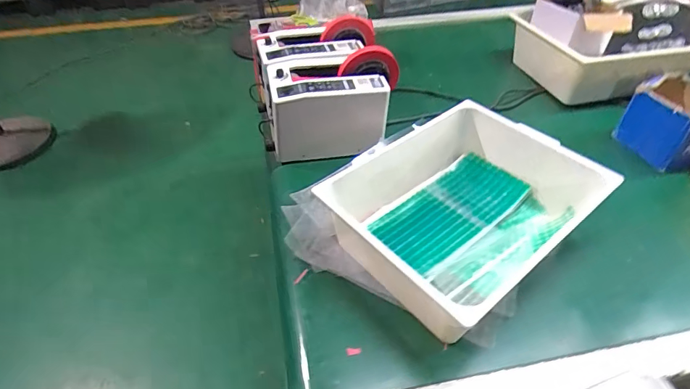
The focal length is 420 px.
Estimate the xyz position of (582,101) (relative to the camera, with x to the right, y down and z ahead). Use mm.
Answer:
(546, -213, 970)

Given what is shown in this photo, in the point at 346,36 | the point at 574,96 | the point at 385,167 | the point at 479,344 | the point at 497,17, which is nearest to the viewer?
the point at 479,344

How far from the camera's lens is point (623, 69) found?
3.012ft

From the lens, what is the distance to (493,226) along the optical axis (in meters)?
0.68

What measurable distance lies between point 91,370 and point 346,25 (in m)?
1.55

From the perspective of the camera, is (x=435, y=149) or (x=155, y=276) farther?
(x=155, y=276)

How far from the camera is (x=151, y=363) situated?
63.28 inches

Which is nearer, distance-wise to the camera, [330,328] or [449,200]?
[330,328]

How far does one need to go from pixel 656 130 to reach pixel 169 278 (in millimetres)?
1623

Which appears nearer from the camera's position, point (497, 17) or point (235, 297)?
point (497, 17)

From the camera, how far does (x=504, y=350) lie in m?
0.55

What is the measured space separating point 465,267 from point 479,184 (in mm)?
187

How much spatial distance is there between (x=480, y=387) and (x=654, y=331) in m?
0.26

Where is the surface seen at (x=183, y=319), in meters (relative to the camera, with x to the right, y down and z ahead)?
(-0.631, 0.487, 1.642)

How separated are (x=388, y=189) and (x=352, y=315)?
0.719 feet

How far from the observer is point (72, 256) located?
1.78 metres

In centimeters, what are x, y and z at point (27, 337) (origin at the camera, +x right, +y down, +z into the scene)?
(-121.9, 54.9, 161.7)

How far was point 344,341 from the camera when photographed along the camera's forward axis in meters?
0.56

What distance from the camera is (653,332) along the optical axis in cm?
56.8

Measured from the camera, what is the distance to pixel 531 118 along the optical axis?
3.225ft

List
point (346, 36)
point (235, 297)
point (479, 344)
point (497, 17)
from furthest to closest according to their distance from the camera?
point (235, 297)
point (497, 17)
point (346, 36)
point (479, 344)

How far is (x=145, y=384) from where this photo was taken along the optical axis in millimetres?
1580

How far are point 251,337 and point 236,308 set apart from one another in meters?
0.12
